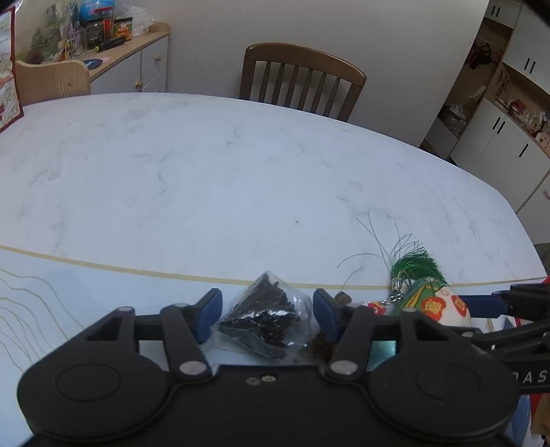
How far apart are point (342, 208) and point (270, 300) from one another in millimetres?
152

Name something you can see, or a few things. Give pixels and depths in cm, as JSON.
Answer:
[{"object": "plastic bag", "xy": [266, 315], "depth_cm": 13.4}]

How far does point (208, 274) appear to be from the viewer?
0.180 metres

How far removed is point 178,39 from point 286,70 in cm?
43.3

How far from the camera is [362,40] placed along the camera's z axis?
2.458 ft

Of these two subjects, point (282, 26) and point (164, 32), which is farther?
point (282, 26)

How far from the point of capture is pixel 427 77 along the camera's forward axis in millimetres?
849

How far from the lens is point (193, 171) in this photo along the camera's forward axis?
242mm

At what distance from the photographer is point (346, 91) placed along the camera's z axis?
33.55 inches

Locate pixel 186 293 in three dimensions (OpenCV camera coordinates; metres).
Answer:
(-0.057, 0.040, 0.167)

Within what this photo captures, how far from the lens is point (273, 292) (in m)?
0.149

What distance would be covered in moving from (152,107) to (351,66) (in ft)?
2.513

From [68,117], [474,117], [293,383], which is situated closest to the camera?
[293,383]

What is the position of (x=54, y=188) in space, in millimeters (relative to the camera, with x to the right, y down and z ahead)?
(-220, -47, 190)

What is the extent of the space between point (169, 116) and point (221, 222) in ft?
0.655

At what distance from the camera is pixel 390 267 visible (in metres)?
0.221

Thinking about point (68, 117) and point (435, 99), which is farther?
point (435, 99)

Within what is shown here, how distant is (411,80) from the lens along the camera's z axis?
34.41 inches
